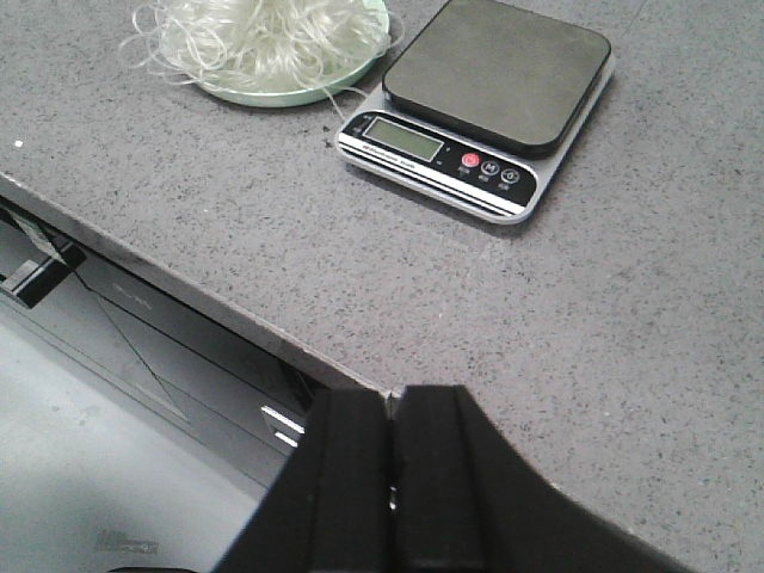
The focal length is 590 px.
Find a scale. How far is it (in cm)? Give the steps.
Pixel: (470, 122)
Edges: (400, 56), (567, 151)
Apparent size = √((567 - 400)² + (151 - 56)²) = 192 px
Actual size ≈ 14.1 cm
Depth = focal length × actual size / apparent size = 590 × 14.1 / 192 = 43.3 cm
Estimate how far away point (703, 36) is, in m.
0.51
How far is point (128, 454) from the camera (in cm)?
116.0
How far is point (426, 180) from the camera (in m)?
0.39
